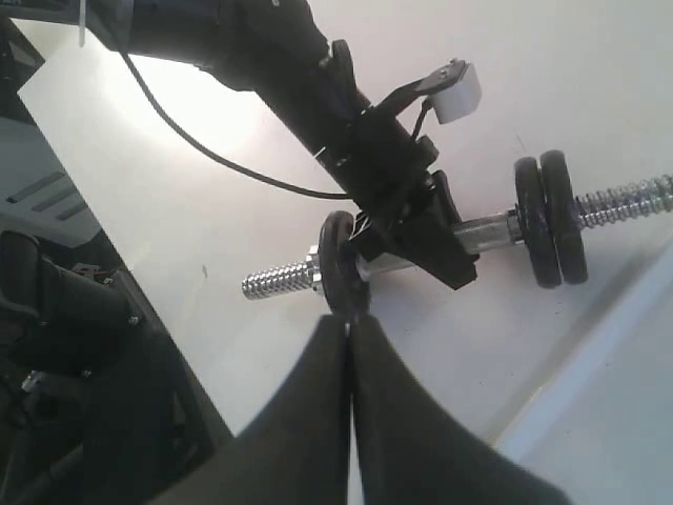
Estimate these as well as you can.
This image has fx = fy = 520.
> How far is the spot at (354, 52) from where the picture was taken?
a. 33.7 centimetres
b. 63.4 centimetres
b. 63.4 centimetres
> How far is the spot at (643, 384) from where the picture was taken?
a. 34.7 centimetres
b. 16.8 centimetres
a. 34.7 centimetres
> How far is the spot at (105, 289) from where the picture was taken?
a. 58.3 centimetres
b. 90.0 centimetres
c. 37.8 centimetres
a. 58.3 centimetres
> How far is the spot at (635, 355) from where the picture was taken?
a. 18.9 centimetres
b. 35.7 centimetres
b. 35.7 centimetres
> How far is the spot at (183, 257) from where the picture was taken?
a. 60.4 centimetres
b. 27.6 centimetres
a. 60.4 centimetres
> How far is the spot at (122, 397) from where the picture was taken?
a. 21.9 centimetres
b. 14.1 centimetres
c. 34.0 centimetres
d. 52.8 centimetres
d. 52.8 centimetres
